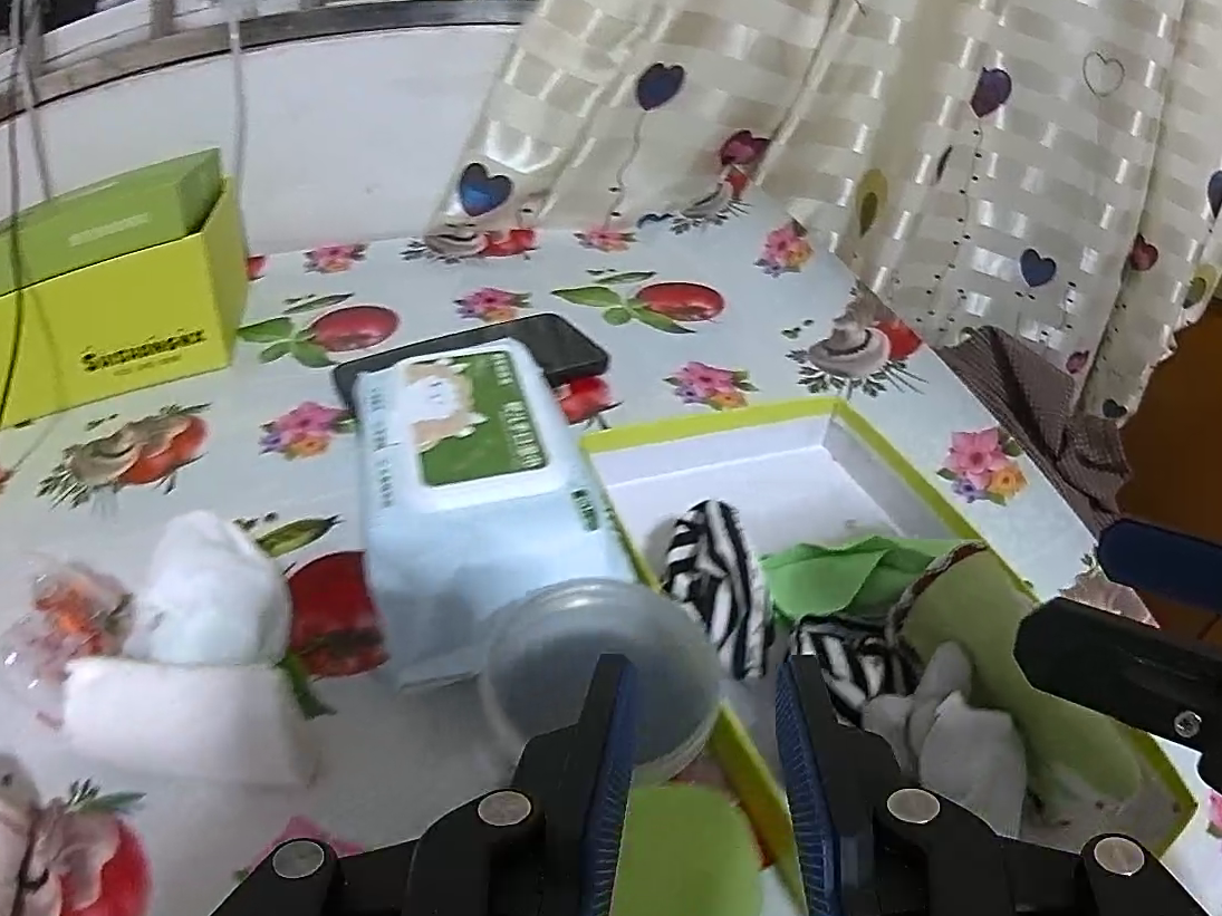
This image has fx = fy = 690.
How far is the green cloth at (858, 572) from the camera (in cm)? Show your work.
True size ≈ 3.2 cm
Opposite edges: (855, 540), (863, 618)
Apparent size = √((863 − 855)² + (618 − 540)²) = 78 px
Depth = focal length × true size / apparent size = 690 × 3.2 / 78 = 28.3 cm
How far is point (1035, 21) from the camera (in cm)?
53.7
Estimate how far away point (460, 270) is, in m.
0.51
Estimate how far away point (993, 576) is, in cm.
22.6
